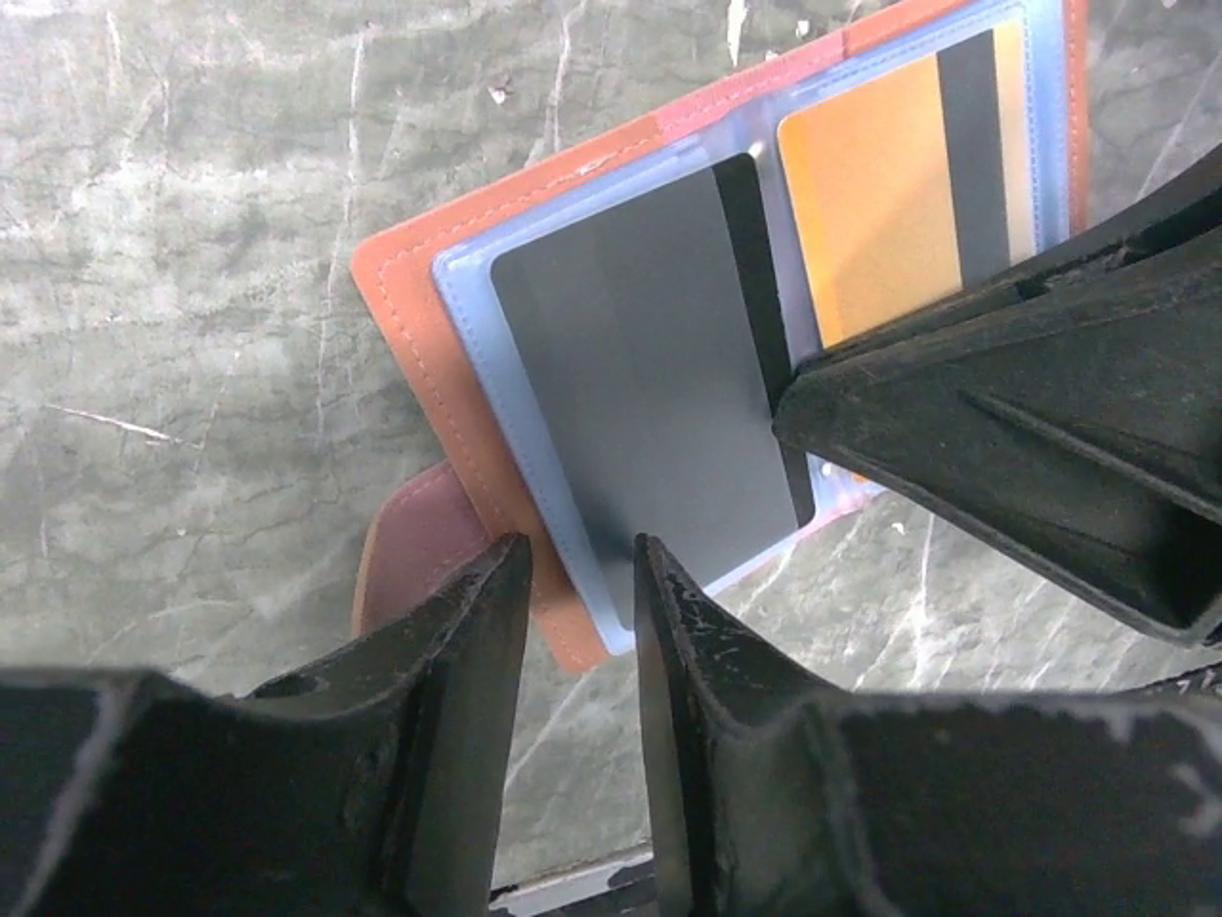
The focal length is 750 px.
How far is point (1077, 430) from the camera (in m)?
0.127
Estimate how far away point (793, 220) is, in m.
0.145
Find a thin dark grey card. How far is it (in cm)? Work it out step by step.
Position in the image: (646, 348)
Edge pixels: (552, 438), (787, 351)
Apparent span = sqrt((787 - 552)**2 + (438 - 351)**2) = 251 px
Real span ~ 5.2 cm
Depth = focal length * real span / apparent span = 750 * 5.2 / 251 = 15.5 cm
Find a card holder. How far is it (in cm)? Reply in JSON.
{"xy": [690, 134], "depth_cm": 13.4}
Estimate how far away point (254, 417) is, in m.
0.126
